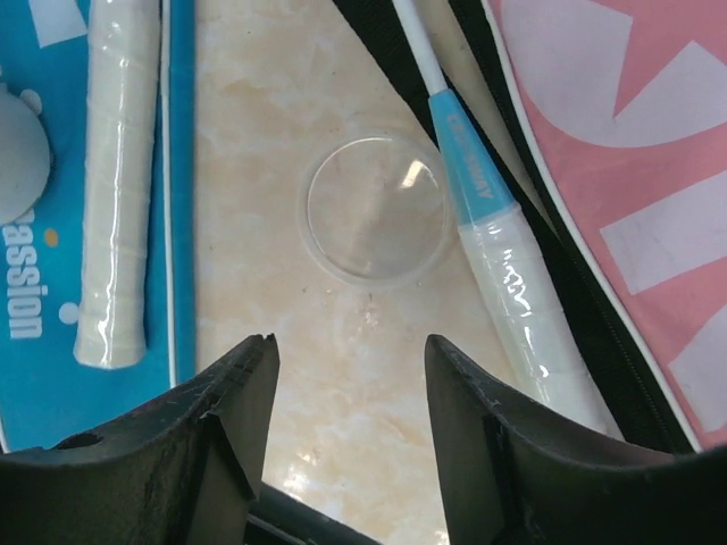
<question>Relative to the spot at (x=223, y=432), how far back does the spot at (x=660, y=382) sit, in centimeters? Digits only.</question>
<answer>9.3</answer>
<question>Range to the spot at (x=28, y=242), in centimeters? Digits only.</question>
<answer>23.7</answer>
<question>Find the distance between the spot at (x=645, y=315) and the camera. Answer in centimeters. Digits only.</question>
<answer>17.7</answer>
<question>Depth estimate for the spot at (x=535, y=357), please. Answer in centimeters. Digits only.</question>
<answer>18.7</answer>
<question>How far is the spot at (x=223, y=432) to the spot at (x=645, y=315), in centimeters? Digits only.</question>
<answer>15.6</answer>
<question>The spot at (x=91, y=337) is how far from the camera, in centimeters? Digits only.</question>
<answer>21.9</answer>
<question>I need the actual distance from the spot at (x=660, y=382) to the spot at (x=28, y=242), not the on-screen one. Answer in centimeters. Digits only.</question>
<answer>28.5</answer>
